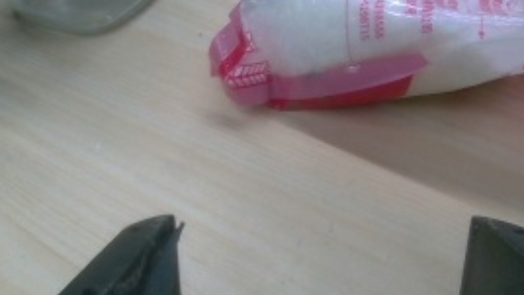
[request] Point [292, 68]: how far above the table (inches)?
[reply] 1.0
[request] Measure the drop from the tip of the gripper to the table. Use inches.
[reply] 1.5
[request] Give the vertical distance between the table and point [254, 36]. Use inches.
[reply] 1.3
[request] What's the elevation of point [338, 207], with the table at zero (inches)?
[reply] 0.0
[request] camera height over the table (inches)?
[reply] 5.4
